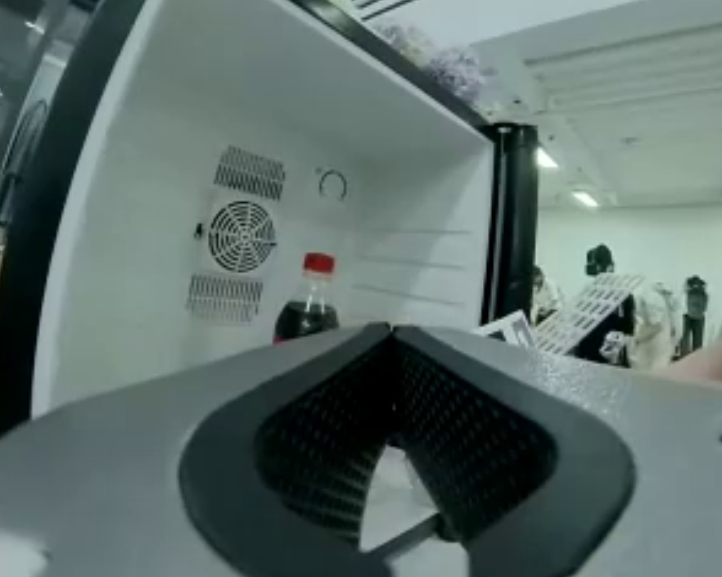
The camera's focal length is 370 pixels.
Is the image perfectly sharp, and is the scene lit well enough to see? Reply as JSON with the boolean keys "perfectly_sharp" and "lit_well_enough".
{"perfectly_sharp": false, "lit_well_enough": true}

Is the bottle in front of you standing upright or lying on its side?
Standing upright

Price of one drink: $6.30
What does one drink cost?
One drink costs $6.30.

I need to know which of the fridge near [254, 141] and the surface at [465, 453] is farther from the camera.
The fridge near [254, 141].

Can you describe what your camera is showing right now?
My gripper is in front of an open, white-walled fridge holding a red-capped bottle of dark liquid, with people visible in a bright room behind it.

